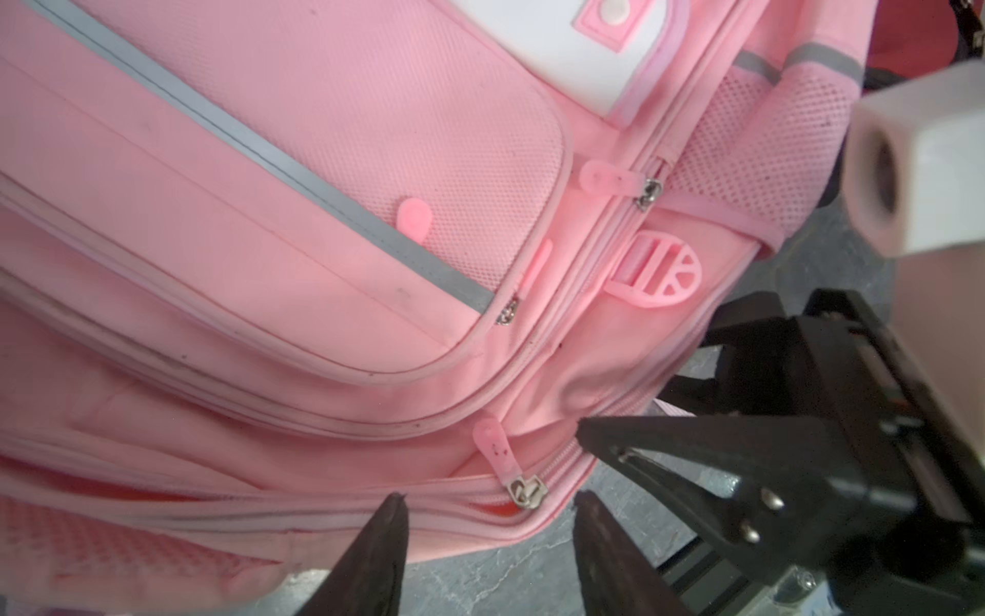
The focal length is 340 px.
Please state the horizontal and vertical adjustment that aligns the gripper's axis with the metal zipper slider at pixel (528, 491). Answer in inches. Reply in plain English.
The alignment correction needed for the metal zipper slider at pixel (528, 491) in the end effector's frame is 0.6 inches right and 1.6 inches down.
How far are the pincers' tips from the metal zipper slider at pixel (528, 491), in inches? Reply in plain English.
The gap from the gripper tips to the metal zipper slider at pixel (528, 491) is around 2.2 inches.
